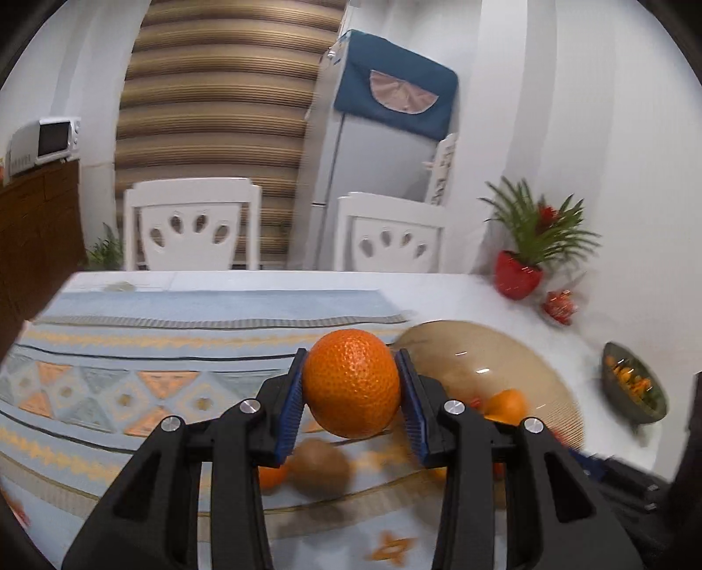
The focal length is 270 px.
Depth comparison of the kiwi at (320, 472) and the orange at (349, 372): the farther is the kiwi.
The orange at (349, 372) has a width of four centimetres.
